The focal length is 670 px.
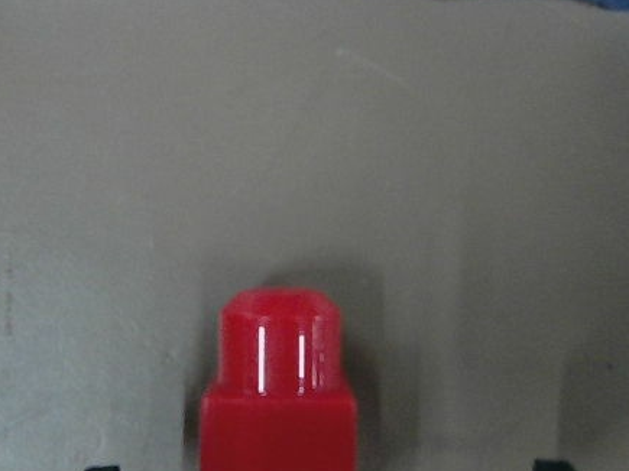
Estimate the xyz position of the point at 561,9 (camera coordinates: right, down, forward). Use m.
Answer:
(0.058, -0.054, 0.163)

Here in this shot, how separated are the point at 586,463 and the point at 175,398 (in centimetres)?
10.2

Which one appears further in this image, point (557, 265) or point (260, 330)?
point (557, 265)

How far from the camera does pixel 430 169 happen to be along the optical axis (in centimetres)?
16.3

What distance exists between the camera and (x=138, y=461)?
0.537 feet

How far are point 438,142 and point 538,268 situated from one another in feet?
0.127

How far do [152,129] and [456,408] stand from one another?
100 mm

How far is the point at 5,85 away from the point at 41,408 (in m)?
0.079

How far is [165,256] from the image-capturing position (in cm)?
16.2

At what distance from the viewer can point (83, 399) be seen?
0.162 metres

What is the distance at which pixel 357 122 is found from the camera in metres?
0.162

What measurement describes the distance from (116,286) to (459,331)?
84mm

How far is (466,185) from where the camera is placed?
164 mm

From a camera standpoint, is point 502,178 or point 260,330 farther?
point 502,178

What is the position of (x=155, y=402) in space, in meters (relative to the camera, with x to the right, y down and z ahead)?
(-0.039, 0.041, 0.163)

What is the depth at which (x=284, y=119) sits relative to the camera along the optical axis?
0.529 feet

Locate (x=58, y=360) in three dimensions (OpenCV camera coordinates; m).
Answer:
(-0.063, 0.031, 0.162)

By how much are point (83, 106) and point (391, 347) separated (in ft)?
0.311

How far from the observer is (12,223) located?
0.160 meters

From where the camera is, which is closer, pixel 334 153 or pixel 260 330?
pixel 260 330

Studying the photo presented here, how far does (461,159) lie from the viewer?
0.537ft
